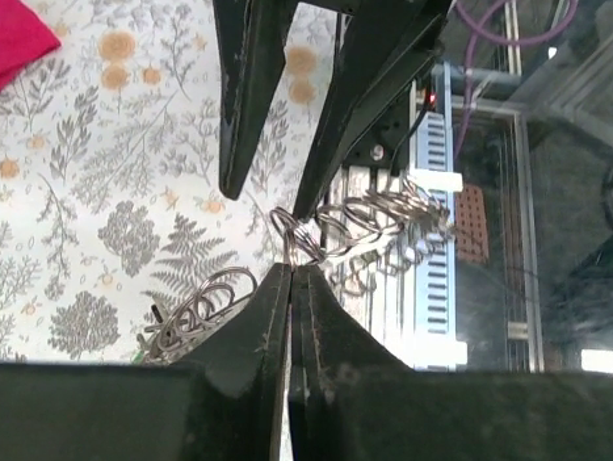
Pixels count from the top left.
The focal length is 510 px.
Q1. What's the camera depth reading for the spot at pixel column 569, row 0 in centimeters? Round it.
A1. 63

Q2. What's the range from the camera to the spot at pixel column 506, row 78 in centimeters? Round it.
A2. 59

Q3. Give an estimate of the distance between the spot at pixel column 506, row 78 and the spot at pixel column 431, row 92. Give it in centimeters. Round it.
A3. 10

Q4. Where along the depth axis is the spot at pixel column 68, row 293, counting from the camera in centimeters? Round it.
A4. 47

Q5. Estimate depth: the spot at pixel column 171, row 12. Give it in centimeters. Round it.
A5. 57

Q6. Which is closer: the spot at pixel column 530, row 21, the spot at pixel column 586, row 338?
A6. spot at pixel column 586, row 338

